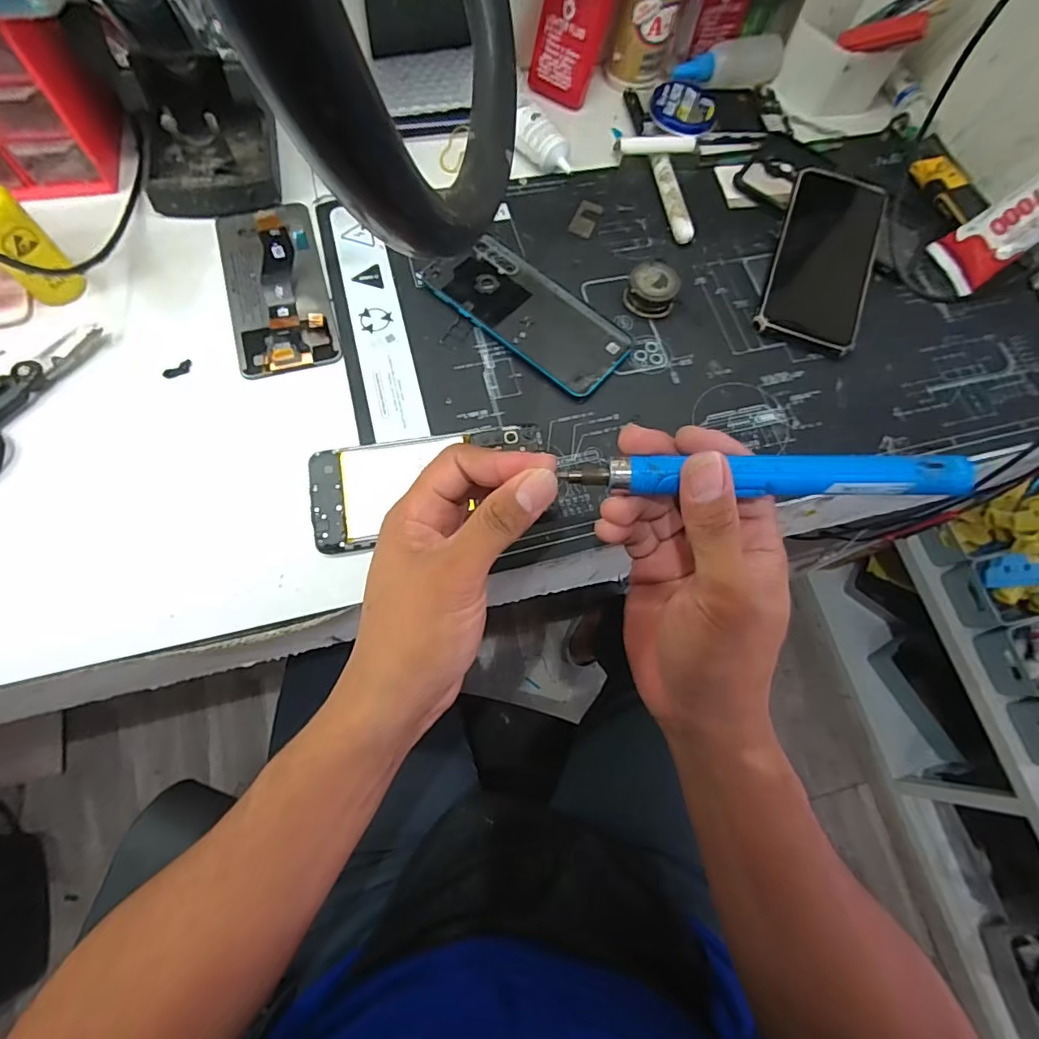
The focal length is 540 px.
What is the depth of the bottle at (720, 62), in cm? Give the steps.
Edges: (670, 73), (782, 58)
Real size ≈ 11.0 cm
Size in the image = √((782 − 670)² + (73 − 58)²) = 113 px
Distance = focal length × real size ÷ size in the image = 540 × 11.0 ÷ 113 = 52.6 cm
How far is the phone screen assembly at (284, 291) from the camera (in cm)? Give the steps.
Edges: (260, 211), (292, 371)
Real size ≈ 12.1 cm
Size in the image = √((292 − 260)² + (371 − 211)²) = 163 px
Distance = focal length × real size ÷ size in the image = 540 × 12.1 ÷ 163 = 40.1 cm
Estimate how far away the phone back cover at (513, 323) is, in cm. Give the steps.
Edges: (430, 261), (599, 387)
Real size ≈ 16.5 cm
Size in the image = √((599 − 430)² + (387 − 261)²) = 211 px
Distance = focal length × real size ÷ size in the image = 540 × 16.5 ÷ 211 = 42.2 cm
